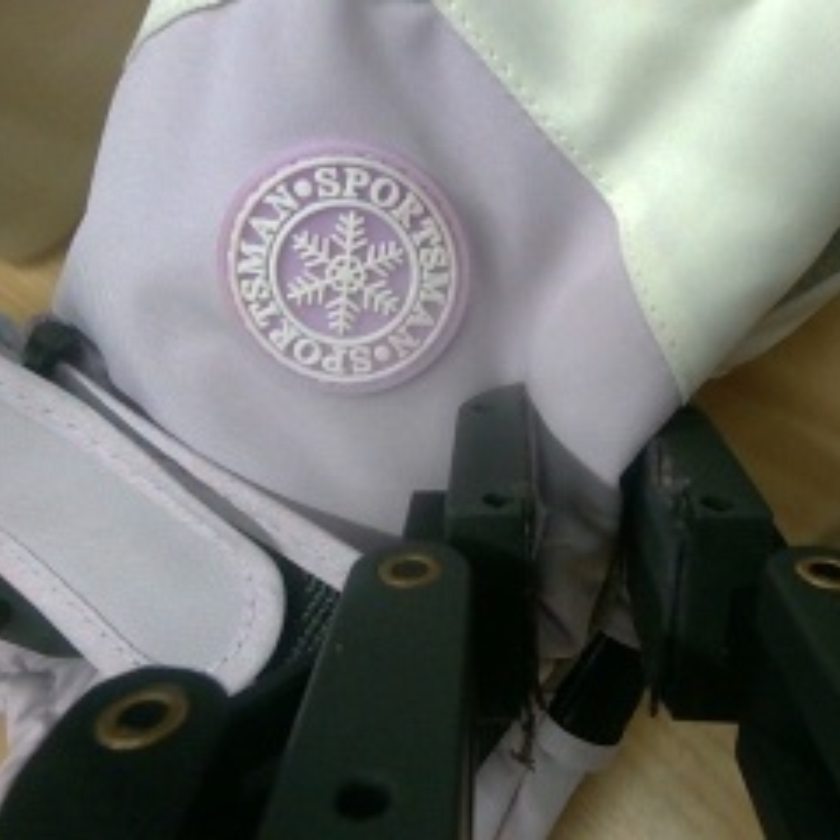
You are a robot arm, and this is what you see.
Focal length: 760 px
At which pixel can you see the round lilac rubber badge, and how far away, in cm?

344,267, 9 centimeters

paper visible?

No

